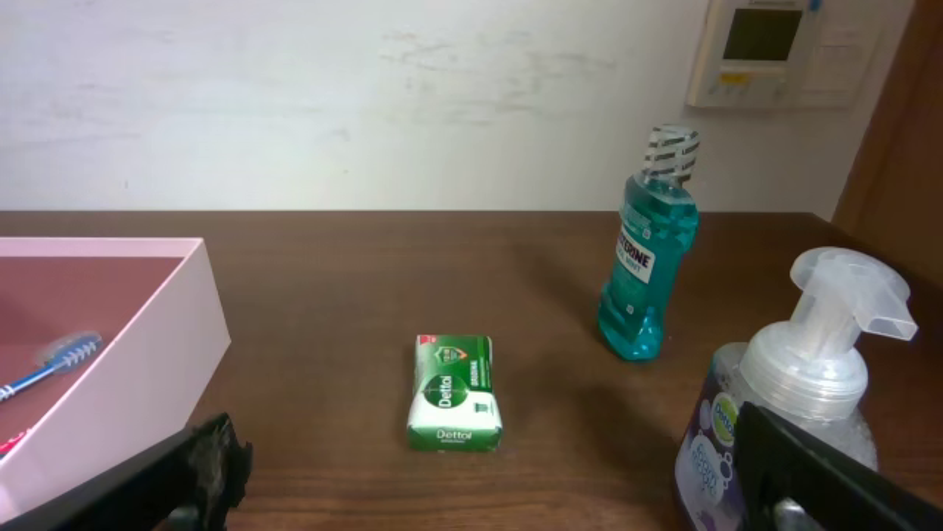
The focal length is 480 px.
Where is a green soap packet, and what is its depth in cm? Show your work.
Position in the image: (453, 422)
Edges: (414, 393), (492, 393)
Size in the image = 492 - 414 = 78 px
True size ≈ 4.9 cm
Distance from the camera = focal length * true size / size in the image = 480 * 4.9 / 78 = 30.2 cm
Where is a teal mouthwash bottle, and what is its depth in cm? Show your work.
Position in the image: (659, 211)
Edges: (628, 359), (678, 127)
Size in the image = sqrt((678 - 628)^2 + (359 - 127)^2) = 237 px
True size ≈ 17.6 cm
Distance from the camera = focal length * true size / size in the image = 480 * 17.6 / 237 = 35.6 cm
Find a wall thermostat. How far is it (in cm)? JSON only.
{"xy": [787, 49], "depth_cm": 56.0}
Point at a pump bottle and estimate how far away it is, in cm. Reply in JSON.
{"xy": [797, 373], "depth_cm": 19.2}
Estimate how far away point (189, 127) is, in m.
0.55
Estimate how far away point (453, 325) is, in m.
0.41
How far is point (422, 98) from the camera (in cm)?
56.1
